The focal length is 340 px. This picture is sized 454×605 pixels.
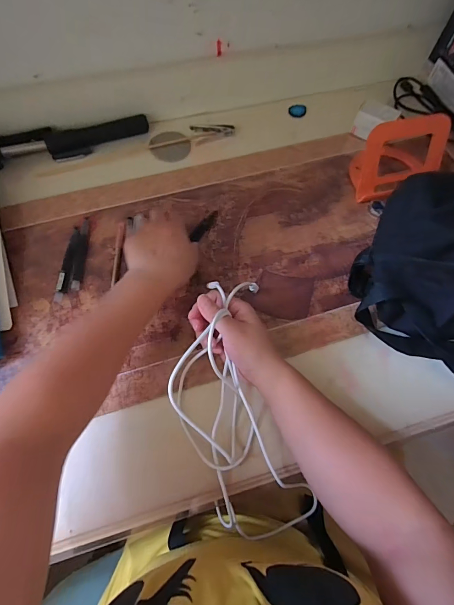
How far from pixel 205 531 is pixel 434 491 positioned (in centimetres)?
97.4

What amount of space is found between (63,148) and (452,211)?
0.58 meters

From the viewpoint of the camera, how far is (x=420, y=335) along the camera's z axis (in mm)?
421

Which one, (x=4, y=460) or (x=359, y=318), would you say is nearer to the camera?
(x=4, y=460)

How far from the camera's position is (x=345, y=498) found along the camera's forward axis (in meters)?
0.33

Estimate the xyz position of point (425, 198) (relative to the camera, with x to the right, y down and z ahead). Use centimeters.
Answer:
(25.8, -13.5, 44.6)

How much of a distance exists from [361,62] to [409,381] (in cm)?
58.4

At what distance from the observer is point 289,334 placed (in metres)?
0.44

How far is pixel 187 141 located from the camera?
58.0 centimetres

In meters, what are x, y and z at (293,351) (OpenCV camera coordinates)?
(0.084, 0.061, 0.431)

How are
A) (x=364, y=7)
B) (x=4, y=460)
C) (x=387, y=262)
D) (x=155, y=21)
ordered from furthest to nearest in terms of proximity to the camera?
(x=364, y=7) > (x=155, y=21) > (x=387, y=262) > (x=4, y=460)

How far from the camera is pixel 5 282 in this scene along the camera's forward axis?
444mm

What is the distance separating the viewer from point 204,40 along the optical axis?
53.4cm

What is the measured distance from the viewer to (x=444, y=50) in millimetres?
610

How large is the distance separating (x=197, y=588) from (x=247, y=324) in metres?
0.22

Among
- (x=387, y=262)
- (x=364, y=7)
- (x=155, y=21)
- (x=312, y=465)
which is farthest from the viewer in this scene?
(x=364, y=7)

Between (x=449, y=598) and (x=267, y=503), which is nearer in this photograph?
(x=449, y=598)

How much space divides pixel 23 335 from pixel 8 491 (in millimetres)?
231

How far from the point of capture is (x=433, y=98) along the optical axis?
621 millimetres

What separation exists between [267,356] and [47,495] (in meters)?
0.23

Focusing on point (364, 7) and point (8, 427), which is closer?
point (8, 427)

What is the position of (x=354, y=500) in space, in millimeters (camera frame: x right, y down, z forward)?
(120, 185, 319)

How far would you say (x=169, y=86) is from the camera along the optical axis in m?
0.56
